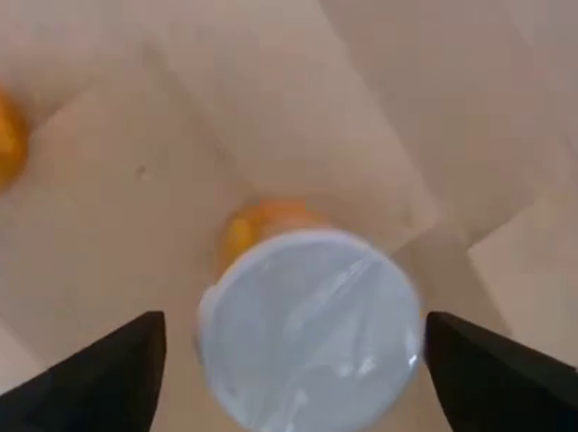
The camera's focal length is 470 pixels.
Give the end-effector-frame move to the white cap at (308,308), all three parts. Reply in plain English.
In the tool frame, the white cap at (308,308) is offset from the fingertips by 0 mm to the right, 11 mm up and 8 mm back.
